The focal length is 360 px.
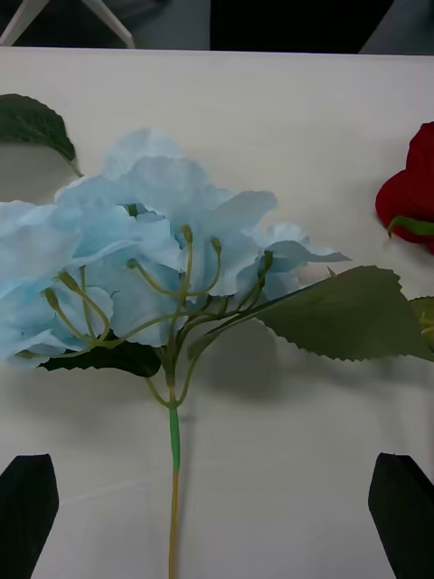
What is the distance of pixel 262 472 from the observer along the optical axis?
18.4 cm

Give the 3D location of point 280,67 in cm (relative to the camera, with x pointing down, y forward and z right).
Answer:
(-17.3, 27.3, 5.1)

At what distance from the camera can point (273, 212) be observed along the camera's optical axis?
23.3 centimetres

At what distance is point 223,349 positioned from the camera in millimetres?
202

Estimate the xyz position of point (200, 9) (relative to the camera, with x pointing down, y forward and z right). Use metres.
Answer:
(-1.079, 1.347, -0.057)

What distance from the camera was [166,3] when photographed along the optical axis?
1355mm

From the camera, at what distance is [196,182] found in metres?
0.145

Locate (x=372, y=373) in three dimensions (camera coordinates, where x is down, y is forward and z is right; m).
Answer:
(0.048, 0.203, 0.091)

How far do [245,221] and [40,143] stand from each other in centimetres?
14.4

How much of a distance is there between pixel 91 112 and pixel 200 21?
1.403 m

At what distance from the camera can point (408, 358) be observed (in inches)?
8.14

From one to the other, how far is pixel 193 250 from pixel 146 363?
0.197ft

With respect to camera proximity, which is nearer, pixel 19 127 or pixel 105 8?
pixel 19 127

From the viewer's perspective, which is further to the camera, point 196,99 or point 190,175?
point 196,99

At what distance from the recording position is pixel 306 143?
0.252m

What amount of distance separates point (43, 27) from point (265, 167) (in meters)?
1.441

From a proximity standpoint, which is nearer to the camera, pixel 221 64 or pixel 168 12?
pixel 221 64

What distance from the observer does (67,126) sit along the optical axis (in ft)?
0.801

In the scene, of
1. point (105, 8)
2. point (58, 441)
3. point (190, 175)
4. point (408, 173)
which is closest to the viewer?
point (190, 175)

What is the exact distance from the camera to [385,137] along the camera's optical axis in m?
0.258

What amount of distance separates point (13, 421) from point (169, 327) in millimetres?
101

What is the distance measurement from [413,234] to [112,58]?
0.252 m

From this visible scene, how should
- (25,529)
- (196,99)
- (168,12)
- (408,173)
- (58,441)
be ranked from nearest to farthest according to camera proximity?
(25,529), (58,441), (408,173), (196,99), (168,12)
